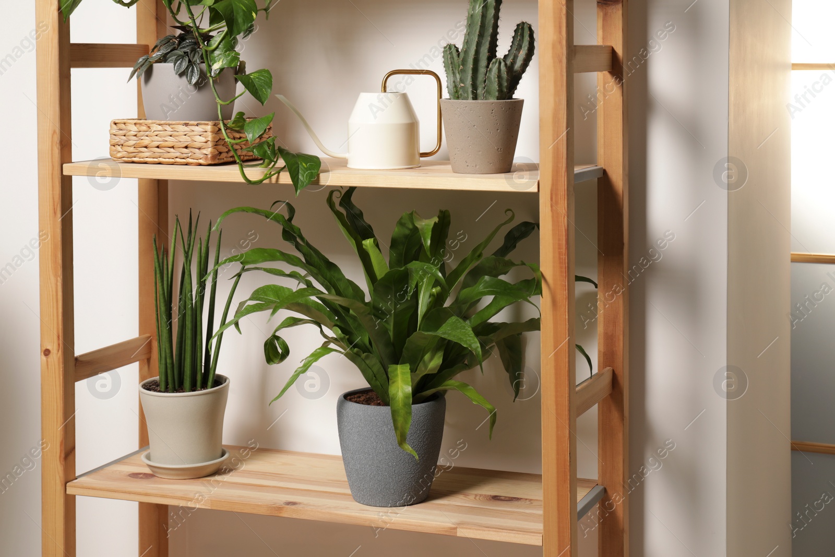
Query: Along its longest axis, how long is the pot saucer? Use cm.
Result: 12 centimetres
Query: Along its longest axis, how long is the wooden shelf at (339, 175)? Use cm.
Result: 81 centimetres
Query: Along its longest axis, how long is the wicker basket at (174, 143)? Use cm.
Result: 26 centimetres
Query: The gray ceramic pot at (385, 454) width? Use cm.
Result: 20 centimetres
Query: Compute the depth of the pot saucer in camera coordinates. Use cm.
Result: 215 centimetres
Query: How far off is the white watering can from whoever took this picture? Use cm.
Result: 201 centimetres
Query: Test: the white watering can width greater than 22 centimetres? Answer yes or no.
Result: No
